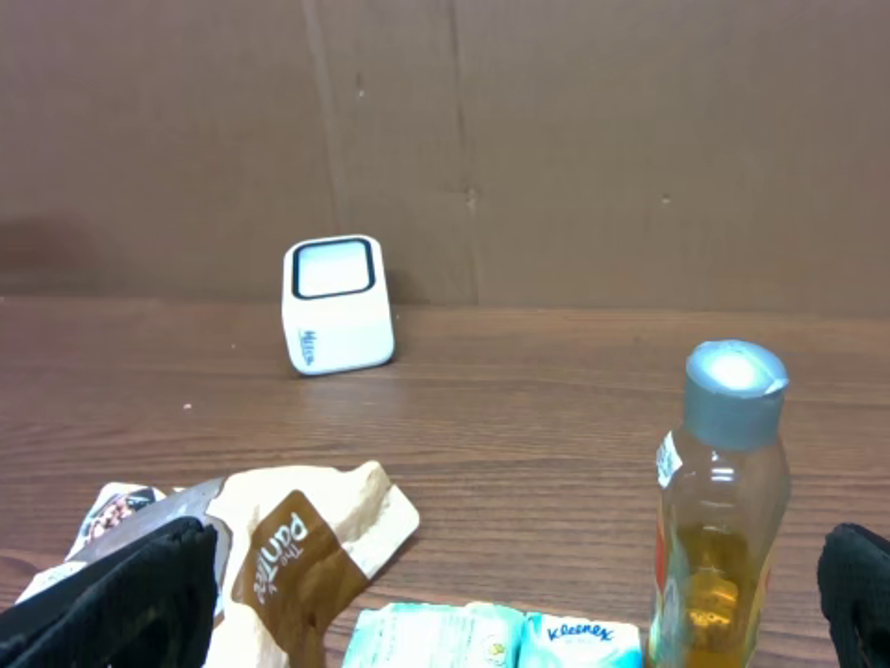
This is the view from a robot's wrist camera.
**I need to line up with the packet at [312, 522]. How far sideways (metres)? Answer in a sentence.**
I need to move sideways to line up with the packet at [312, 522], and the move is 0.111 m to the left.

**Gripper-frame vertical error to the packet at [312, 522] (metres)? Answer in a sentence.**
In the gripper frame, the vertical correction needed to align with the packet at [312, 522] is 0.140 m down.

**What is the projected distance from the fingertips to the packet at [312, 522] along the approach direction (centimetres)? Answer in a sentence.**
The forward offset of the packet at [312, 522] from the gripper's fingertips along the tool axis is 16.0 cm.

